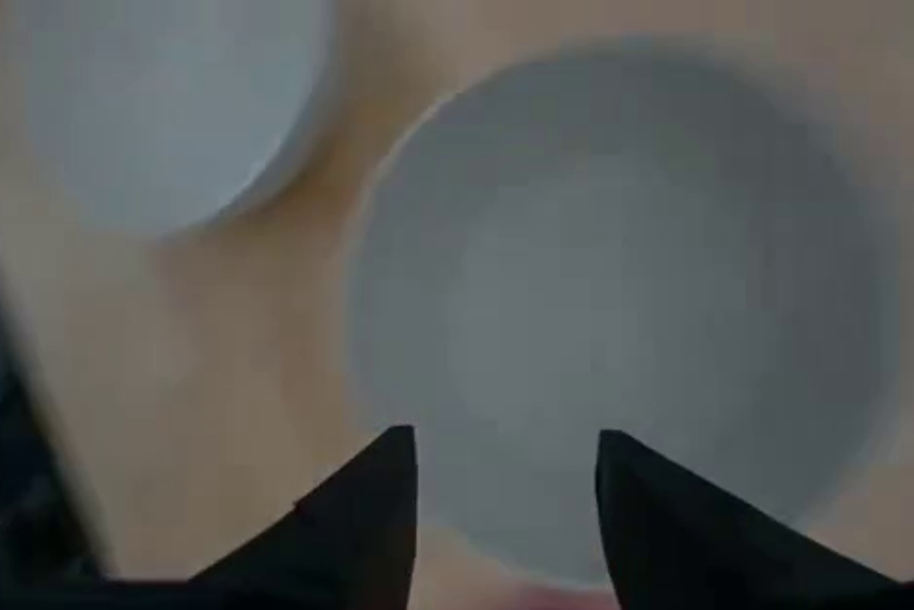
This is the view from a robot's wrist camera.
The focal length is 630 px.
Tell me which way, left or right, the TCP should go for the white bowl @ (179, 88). left
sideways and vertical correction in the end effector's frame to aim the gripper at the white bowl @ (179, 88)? 13.8 centimetres to the left and 6.8 centimetres up
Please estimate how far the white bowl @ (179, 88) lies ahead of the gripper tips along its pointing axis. 23.9 centimetres
